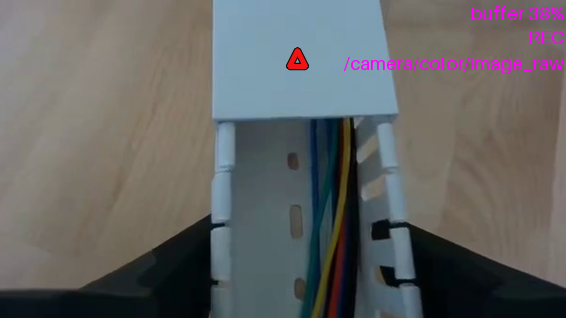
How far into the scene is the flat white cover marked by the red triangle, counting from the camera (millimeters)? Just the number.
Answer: 89
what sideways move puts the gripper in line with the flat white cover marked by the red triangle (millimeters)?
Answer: left by 3
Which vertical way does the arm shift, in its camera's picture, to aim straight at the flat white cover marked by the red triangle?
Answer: up
